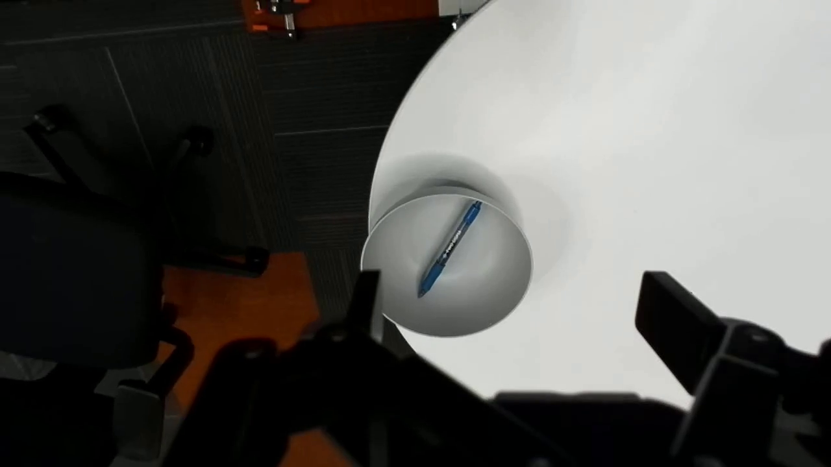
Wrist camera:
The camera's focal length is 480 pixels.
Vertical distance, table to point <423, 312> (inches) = 1.8
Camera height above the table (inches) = 18.1
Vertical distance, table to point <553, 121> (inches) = 0.0
